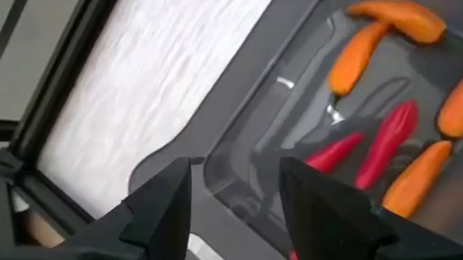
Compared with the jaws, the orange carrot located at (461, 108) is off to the right.
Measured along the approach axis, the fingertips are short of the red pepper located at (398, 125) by 10.0cm.
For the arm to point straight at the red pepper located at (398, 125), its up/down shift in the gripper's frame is 2.1cm down.
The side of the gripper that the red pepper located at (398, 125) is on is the right.
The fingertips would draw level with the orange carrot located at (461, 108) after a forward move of 9.1cm.
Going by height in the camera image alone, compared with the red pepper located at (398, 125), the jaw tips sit lower.
